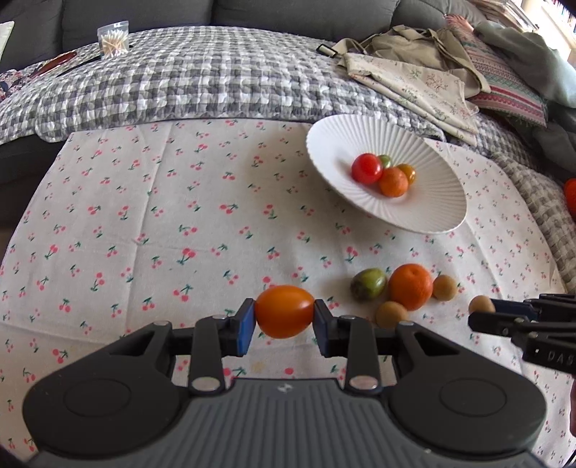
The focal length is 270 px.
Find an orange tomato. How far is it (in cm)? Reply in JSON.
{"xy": [285, 311], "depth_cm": 13.8}
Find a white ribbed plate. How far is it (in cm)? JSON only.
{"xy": [432, 212], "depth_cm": 27.9}
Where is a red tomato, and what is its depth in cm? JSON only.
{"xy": [366, 168], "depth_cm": 28.8}
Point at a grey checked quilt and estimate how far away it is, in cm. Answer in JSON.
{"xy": [180, 83], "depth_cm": 32.9}
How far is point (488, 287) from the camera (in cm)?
25.6
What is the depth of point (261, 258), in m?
0.24
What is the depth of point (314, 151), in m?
0.28
